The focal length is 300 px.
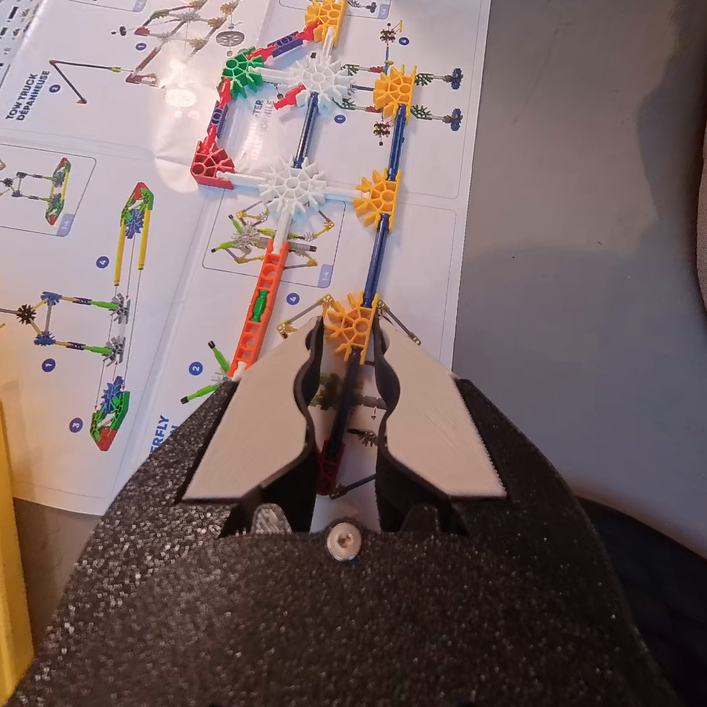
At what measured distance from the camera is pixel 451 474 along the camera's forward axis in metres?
0.068

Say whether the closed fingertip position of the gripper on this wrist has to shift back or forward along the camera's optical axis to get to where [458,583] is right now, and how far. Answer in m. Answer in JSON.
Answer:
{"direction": "back", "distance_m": 0.106}

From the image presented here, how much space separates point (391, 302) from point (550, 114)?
158mm

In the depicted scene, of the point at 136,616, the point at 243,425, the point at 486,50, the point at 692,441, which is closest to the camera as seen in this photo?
the point at 136,616

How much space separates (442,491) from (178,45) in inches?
11.67

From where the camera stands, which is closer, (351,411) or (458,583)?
(458,583)

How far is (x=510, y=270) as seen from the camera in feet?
0.530

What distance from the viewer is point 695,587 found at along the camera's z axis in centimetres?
11.8

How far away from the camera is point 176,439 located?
0.247 feet

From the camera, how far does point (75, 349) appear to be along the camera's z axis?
0.498ft

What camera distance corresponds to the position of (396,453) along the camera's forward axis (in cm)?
7.2

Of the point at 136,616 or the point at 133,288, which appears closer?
the point at 136,616

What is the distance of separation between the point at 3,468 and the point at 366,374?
0.169m

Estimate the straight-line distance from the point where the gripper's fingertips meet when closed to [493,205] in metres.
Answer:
0.108

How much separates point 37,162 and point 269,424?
0.752ft

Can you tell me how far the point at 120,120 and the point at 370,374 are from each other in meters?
0.217

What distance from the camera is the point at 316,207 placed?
168 millimetres

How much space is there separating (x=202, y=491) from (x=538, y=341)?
6.31 inches

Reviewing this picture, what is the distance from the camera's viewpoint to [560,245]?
16.4 cm

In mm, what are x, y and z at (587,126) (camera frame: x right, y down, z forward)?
(142, -138, 180)

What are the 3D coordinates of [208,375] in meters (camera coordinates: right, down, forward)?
(-0.073, 0.011, 0.150)

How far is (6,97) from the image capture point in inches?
7.24

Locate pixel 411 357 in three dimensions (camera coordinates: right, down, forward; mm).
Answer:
(21, 2, 107)

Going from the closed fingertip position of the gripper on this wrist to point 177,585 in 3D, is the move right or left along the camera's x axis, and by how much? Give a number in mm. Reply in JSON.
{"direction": "left", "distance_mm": 28}

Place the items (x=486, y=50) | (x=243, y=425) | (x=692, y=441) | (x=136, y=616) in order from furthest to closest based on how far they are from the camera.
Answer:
(x=486, y=50) → (x=692, y=441) → (x=243, y=425) → (x=136, y=616)

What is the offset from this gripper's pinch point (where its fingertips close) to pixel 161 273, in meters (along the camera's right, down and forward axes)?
(-0.104, -0.029, 0.008)
